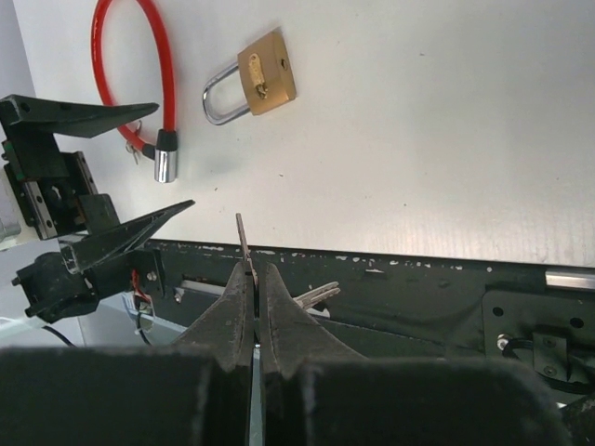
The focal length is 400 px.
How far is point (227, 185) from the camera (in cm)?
42.8
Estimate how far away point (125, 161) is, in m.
0.57
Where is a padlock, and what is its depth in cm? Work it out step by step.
Position in the image: (262, 64)
Endpoints: (237, 61), (261, 114)
Span in pixels = √((261 - 237)² + (114 - 61)²) = 58 px
Actual span ≈ 5.2 cm
Distance = focal length × actual span / span in pixels = 400 × 5.2 / 58 = 35.9 cm
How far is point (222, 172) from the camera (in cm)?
42.8
